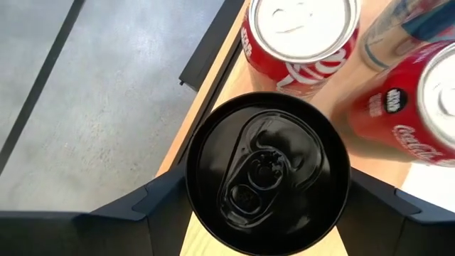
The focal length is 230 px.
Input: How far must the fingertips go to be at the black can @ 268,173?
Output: 26 mm
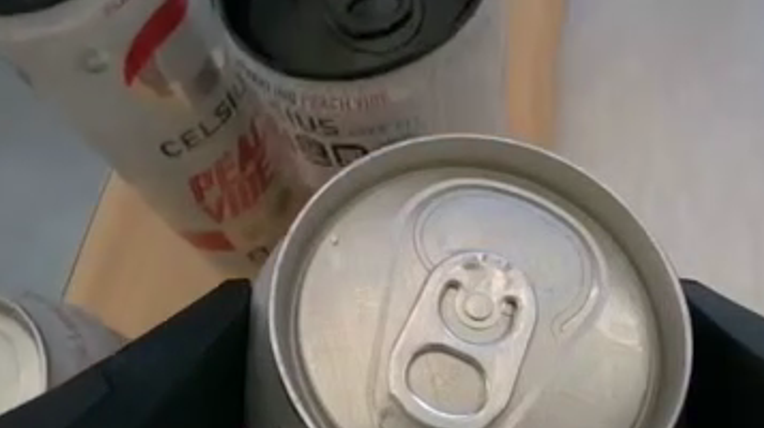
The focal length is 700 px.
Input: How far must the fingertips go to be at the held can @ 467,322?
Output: 21 mm
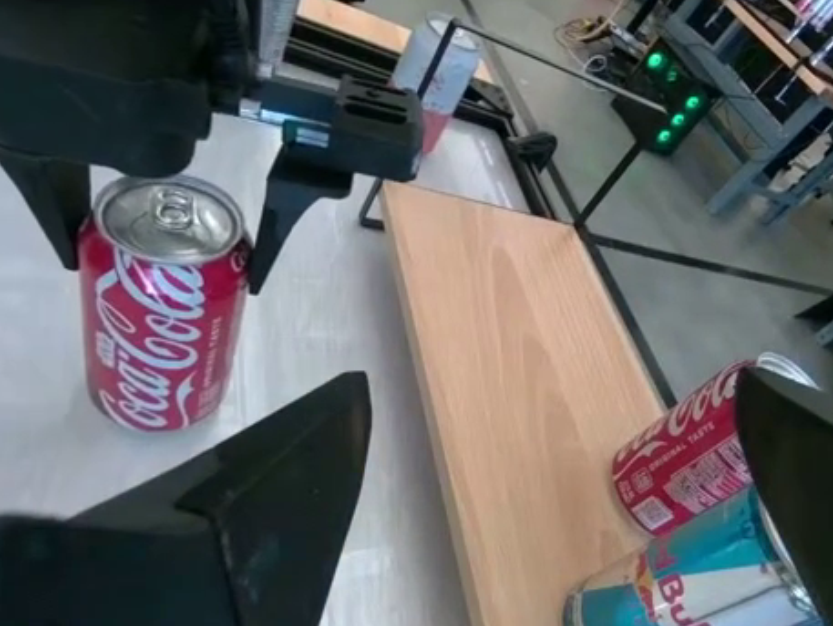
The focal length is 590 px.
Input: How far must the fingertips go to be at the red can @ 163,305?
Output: 190 mm
